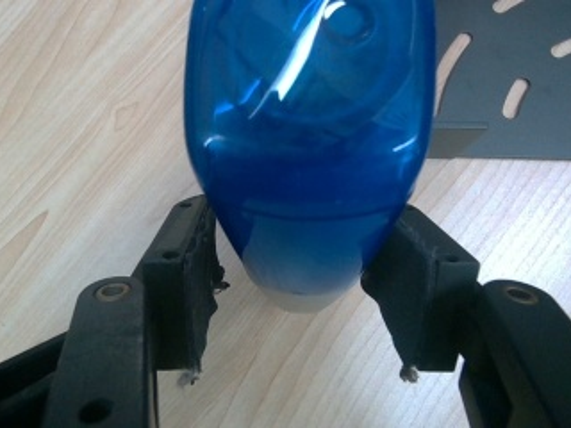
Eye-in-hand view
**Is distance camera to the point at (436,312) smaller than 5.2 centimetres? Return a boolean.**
False

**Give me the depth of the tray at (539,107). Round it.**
About 22 centimetres

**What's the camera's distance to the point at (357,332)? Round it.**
About 20 centimetres

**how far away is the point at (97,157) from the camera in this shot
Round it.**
About 22 centimetres

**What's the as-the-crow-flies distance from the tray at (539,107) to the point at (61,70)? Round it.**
About 28 centimetres

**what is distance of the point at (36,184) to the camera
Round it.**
About 22 centimetres

